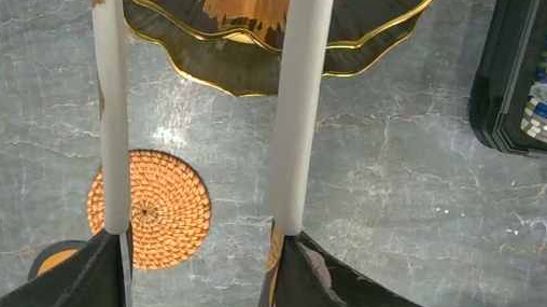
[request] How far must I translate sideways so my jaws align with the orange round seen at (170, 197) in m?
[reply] Left by 0.028 m.
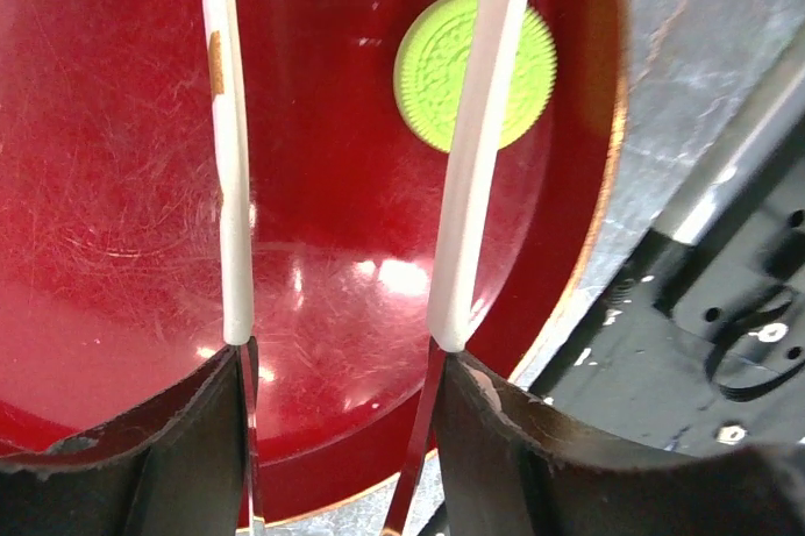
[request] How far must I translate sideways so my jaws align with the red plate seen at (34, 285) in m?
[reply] Left by 0.112 m.
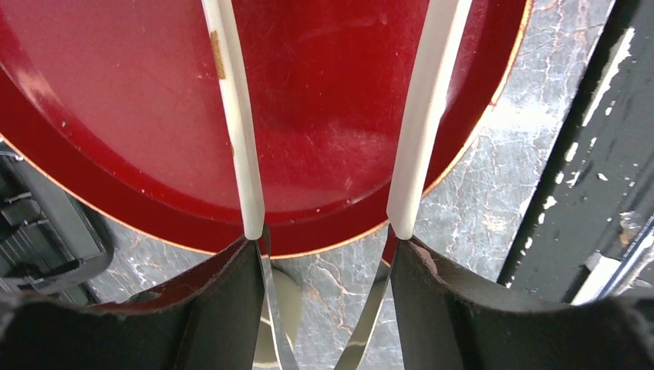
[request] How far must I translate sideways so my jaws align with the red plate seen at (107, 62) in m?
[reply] Left by 0.128 m.
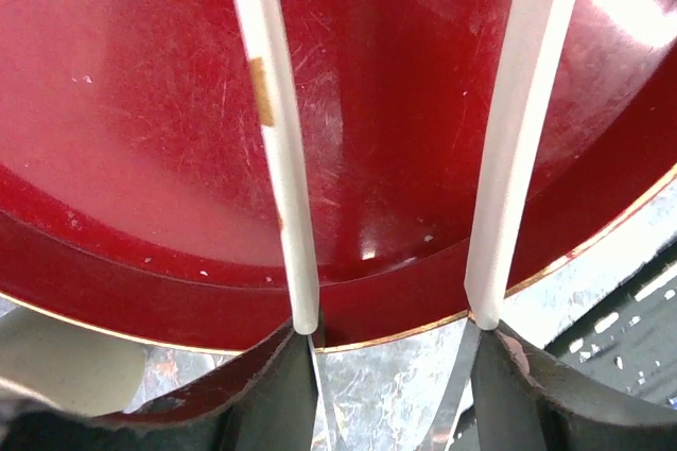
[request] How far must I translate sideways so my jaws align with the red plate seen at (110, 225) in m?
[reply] Left by 0.102 m.
